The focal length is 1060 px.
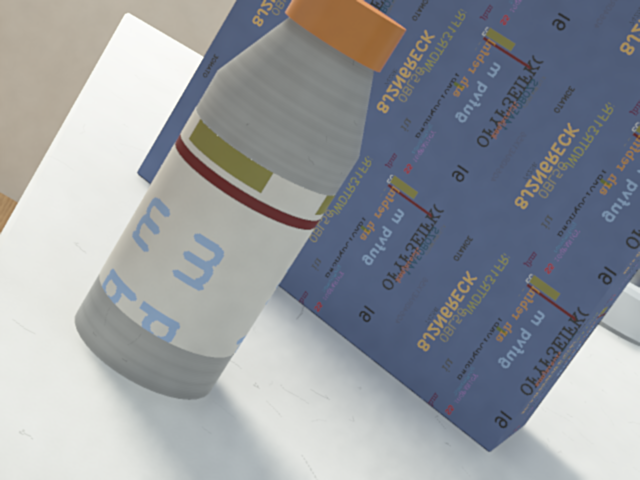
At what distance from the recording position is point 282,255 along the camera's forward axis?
28.7 centimetres

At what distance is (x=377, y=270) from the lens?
16.34 inches

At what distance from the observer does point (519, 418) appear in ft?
1.347

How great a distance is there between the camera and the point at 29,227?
342 mm

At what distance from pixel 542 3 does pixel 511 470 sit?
172 millimetres

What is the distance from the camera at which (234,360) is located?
340mm

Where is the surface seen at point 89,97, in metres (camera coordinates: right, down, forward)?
(-0.114, -0.071, 0.528)

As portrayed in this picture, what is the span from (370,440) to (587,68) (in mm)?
154

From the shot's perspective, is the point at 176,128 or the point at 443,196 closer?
the point at 443,196

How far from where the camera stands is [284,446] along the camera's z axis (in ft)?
1.004

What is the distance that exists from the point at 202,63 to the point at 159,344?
0.189 meters

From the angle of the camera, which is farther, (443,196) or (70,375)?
(443,196)

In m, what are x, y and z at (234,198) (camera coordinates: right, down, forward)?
(-0.022, -0.011, 0.274)

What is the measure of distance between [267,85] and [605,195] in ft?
0.527

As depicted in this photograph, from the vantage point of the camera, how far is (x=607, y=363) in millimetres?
668

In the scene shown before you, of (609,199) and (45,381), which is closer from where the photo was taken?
(45,381)

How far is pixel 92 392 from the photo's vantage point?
27.1 centimetres

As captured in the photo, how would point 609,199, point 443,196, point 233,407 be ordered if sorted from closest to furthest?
point 233,407 < point 609,199 < point 443,196

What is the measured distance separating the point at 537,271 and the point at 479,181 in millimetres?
40

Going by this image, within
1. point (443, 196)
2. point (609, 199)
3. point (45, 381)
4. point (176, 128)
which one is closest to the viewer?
point (45, 381)

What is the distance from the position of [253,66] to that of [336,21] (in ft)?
0.080

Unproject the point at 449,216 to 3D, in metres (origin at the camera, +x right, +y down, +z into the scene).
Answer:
(0.049, -0.009, 0.403)

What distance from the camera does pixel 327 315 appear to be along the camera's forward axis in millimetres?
424
